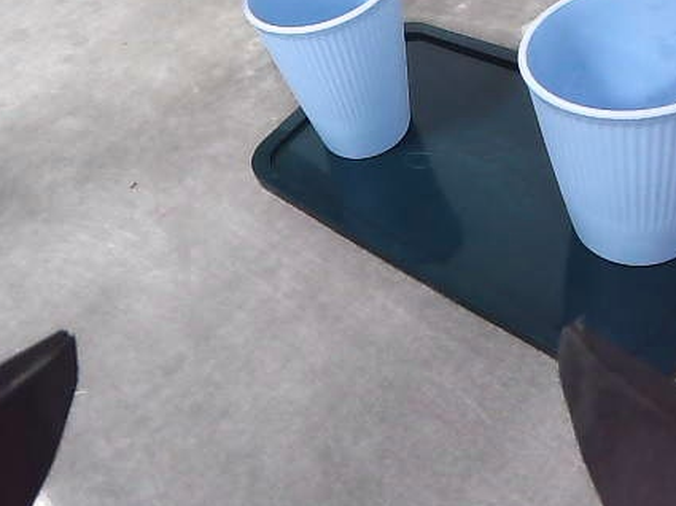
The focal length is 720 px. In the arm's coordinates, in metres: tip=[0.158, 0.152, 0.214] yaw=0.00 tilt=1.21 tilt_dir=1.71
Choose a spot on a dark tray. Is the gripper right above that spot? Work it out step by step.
Dark tray: pixel (497, 279)
Spot straight below the gripper: below the picture
Gap right in the picture ≈ 0.027 m
Gap up in the picture ≈ 0.151 m
Picture right, in the arm's axes = (cos(yaw), sin(yaw)) = (cos(0.00), sin(0.00)) = (1.000, 0.000)
Picture up, in the arm's axes = (-sin(yaw), cos(yaw)) = (0.000, 1.000)
Move = gap right × picture right + gap up × picture up = 0.027 × (1.000, 0.000) + 0.151 × (0.000, 1.000) = (0.027, 0.151) m
New position = tip + move = (0.158, 0.152) + (0.027, 0.151) = (0.185, 0.303) m
Distance to move = √(0.027² + 0.151²) = 0.153 m
Lined up (within 0.02 m)? 0.153 ≥ 0.02, so no
